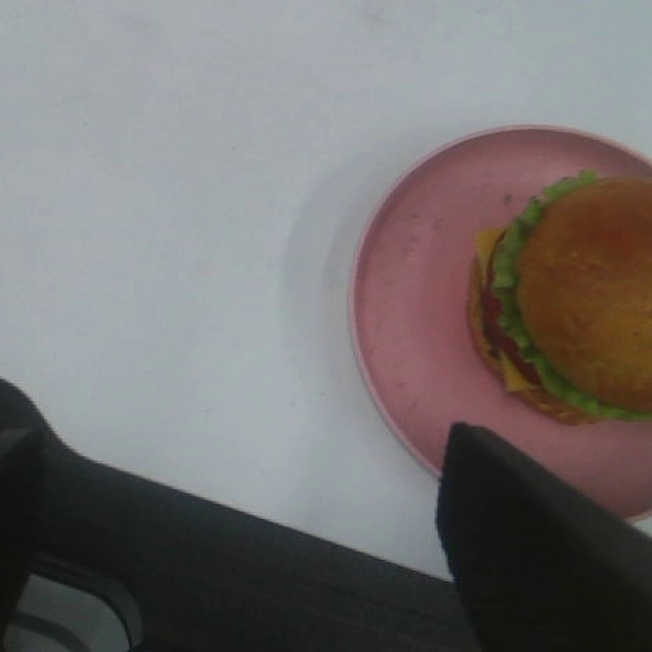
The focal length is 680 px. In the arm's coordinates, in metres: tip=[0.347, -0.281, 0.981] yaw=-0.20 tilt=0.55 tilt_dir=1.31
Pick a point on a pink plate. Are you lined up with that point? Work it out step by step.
Pink plate: at (428, 381)
Going straight down, the gripper lands at: (215, 444)
Error right in the picture ≈ 0.112 m
Error up in the picture ≈ 0.033 m
Picture right, in the arm's axes = (cos(yaw), sin(yaw)) = (cos(-0.20), sin(-0.20)) = (0.980, -0.199)
Picture up, in the arm's axes = (-sin(yaw), cos(yaw)) = (0.199, 0.980)
Move = error right × picture right + error up × picture up = 0.112 × (0.980, -0.199) + 0.033 × (0.199, 0.980) = (0.116, 0.010) m
Target = tip + move = (0.347, -0.281) + (0.116, 0.010) = (0.463, -0.271) m
Distance to move = √(0.116² + 0.010²) = 0.116 m
Lined up (within 0.02 m)? 0.116 ≥ 0.02, so no
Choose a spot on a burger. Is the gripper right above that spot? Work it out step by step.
Burger: at (573, 306)
Going straight down, the gripper lands at: (215, 444)
Error right in the picture ≈ 0.146 m
Error up in the picture ≈ 0.058 m
Picture right, in the arm's axes = (cos(yaw), sin(yaw)) = (cos(-0.20), sin(-0.20)) = (0.980, -0.199)
Picture up, in the arm's axes = (-sin(yaw), cos(yaw)) = (0.199, 0.980)
Move = error right × picture right + error up × picture up = 0.146 × (0.980, -0.199) + 0.058 × (0.199, 0.980) = (0.155, 0.028) m
Target = tip + move = (0.347, -0.281) + (0.155, 0.028) = (0.502, -0.253) m
Distance to move = √(0.155² + 0.028²) = 0.158 m
Lined up (within 0.02 m)? 0.158 ≥ 0.02, so no
